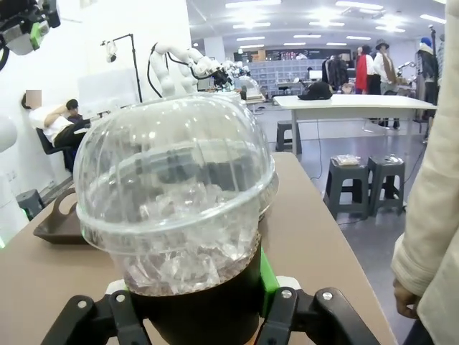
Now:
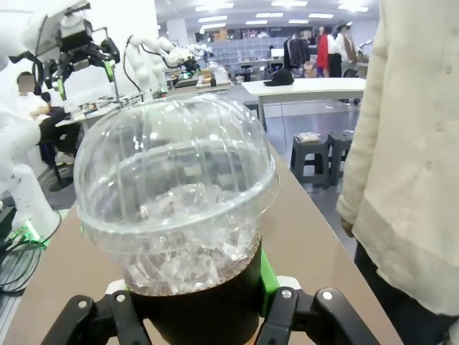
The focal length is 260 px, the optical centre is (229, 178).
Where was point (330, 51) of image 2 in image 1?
[370, 72]
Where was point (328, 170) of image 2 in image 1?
[368, 199]
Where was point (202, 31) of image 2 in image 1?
[240, 51]
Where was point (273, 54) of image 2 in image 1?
[311, 76]
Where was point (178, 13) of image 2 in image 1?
[215, 30]
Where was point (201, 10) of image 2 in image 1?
[238, 28]
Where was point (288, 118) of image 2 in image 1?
[325, 141]
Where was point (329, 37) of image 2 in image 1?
[368, 56]
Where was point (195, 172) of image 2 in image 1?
moved
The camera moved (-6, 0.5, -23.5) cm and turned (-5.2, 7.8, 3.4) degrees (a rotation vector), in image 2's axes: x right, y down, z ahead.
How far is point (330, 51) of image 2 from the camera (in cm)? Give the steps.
Match in image 1: (370, 72)
Lens distortion: too large to triangulate
Depth ≈ 464.3 cm
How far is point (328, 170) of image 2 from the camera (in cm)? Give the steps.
Match in image 1: (368, 199)
Lens distortion: too large to triangulate
Depth ≈ 217.0 cm
